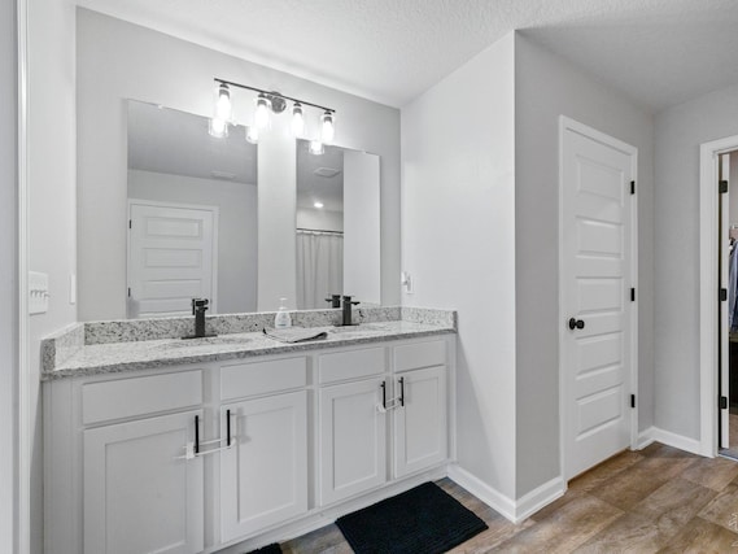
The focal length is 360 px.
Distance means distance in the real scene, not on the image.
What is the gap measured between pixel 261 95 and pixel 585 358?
2.39m

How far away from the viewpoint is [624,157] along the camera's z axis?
229 centimetres

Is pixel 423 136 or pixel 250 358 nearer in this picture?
pixel 250 358

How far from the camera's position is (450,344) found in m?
2.09

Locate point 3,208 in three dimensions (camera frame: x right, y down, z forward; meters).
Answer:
(-0.88, -0.17, 0.91)

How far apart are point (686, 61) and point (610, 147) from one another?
54cm

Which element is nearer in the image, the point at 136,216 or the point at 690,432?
the point at 136,216

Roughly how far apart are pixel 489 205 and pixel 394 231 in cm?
79

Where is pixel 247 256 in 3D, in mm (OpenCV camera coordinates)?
(-683, -117, 2064)

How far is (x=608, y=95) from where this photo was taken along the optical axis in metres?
2.20

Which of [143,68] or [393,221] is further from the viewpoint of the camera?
[393,221]

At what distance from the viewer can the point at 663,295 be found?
8.08ft

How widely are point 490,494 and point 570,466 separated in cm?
52

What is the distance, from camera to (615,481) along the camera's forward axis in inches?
78.5

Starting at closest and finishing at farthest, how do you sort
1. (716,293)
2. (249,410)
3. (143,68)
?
(249,410)
(143,68)
(716,293)

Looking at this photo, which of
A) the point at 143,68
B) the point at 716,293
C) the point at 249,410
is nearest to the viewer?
the point at 249,410

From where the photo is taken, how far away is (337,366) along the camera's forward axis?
173 centimetres

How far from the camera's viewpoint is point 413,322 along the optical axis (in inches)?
94.1

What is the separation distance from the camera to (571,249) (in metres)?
1.97

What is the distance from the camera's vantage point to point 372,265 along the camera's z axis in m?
2.45

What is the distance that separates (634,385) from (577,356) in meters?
0.74

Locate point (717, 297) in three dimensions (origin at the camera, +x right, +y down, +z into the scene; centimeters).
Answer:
(227, 14, 221)

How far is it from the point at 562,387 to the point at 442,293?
32.8 inches
